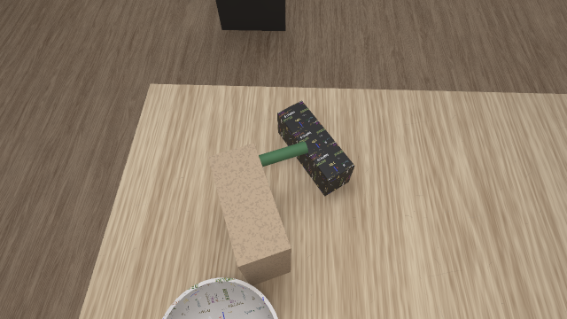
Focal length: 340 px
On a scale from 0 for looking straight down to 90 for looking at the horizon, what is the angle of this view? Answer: 29°
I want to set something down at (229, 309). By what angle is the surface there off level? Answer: 40°
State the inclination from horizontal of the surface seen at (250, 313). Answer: 44°
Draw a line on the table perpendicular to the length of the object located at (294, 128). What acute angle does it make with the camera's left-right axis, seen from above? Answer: 30°
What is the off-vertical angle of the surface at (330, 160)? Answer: 90°
